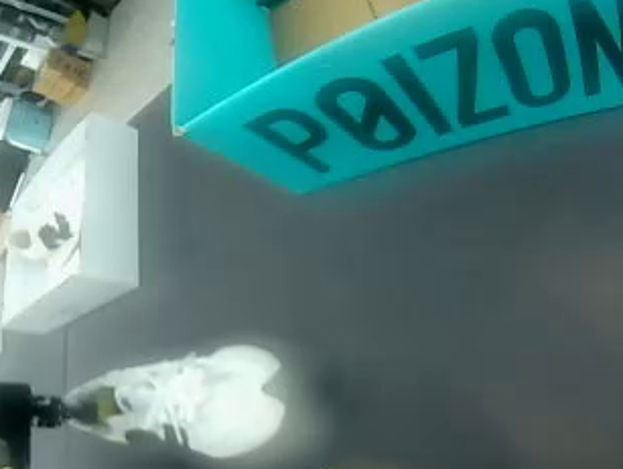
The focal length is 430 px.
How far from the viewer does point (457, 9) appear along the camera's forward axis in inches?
8.43

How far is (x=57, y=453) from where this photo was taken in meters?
0.623

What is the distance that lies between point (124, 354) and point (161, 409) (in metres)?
0.264

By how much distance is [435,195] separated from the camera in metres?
0.359

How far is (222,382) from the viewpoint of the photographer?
0.325 metres

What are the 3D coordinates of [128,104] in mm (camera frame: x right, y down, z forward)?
(-1047, -835, 2378)

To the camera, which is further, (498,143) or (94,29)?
(94,29)

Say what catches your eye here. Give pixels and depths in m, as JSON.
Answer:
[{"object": "shoe", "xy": [203, 403], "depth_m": 0.325}]

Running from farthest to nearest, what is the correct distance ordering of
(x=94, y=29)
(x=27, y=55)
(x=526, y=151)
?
(x=94, y=29), (x=27, y=55), (x=526, y=151)

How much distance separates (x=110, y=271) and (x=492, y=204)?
0.480m

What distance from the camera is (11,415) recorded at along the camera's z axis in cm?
32.7

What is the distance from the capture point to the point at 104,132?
0.620 metres

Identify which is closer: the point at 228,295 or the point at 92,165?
the point at 228,295

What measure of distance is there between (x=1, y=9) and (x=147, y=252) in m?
3.217

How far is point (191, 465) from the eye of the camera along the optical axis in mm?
430

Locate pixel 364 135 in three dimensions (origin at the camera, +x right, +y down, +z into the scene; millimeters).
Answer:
(45, -80, 340)

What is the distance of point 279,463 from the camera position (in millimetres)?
372

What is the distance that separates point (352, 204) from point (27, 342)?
84.0 cm
